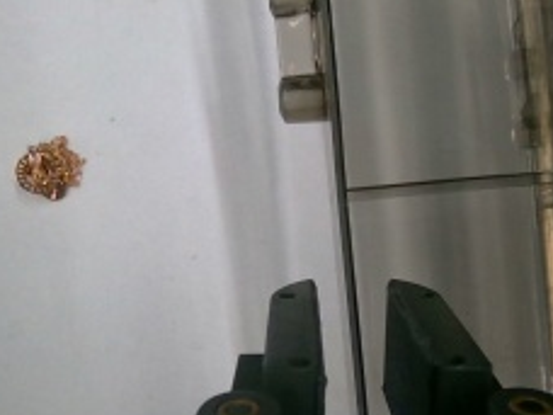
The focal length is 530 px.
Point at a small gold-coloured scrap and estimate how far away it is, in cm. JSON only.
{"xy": [49, 168], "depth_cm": 16.4}
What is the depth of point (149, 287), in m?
0.17
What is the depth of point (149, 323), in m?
0.17
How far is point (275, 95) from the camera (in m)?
0.17
